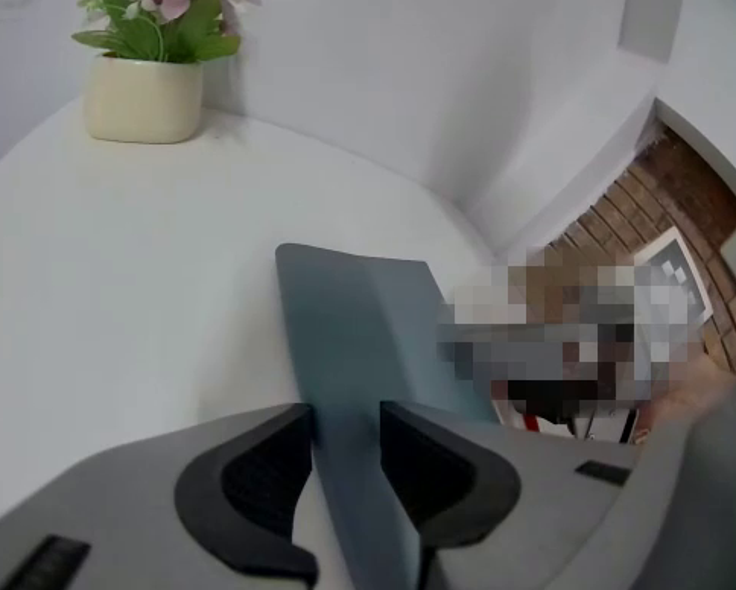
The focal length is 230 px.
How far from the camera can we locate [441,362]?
158 millimetres

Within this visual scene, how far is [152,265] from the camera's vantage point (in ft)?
0.332

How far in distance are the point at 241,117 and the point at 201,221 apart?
258 mm

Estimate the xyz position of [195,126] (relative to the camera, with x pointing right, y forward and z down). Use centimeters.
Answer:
(-18.6, 17.5, -18.5)

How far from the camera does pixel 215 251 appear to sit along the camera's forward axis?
0.131m

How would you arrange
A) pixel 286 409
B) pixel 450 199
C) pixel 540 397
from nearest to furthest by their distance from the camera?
pixel 286 409 → pixel 540 397 → pixel 450 199

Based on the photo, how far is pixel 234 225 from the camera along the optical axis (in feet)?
0.498

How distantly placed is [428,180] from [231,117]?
445 millimetres

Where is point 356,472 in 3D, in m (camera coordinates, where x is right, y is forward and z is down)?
(-0.005, 0.109, 0.097)

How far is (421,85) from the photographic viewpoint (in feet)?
1.062

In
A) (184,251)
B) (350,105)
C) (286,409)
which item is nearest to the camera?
(286,409)

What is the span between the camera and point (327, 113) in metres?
0.319

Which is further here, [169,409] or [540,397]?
[540,397]

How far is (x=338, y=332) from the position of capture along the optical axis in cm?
13.9

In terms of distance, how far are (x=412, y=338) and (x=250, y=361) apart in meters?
0.105

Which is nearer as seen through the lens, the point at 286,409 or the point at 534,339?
the point at 286,409

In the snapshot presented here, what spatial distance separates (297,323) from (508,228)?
0.685m

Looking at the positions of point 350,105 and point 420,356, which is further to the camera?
point 350,105

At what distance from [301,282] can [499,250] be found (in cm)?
66.0

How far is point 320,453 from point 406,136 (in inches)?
20.29

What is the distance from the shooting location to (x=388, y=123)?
37.3 cm

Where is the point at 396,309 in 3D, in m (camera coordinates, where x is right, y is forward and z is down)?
(0.020, 0.165, 0.010)

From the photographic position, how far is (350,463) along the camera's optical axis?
0.359ft
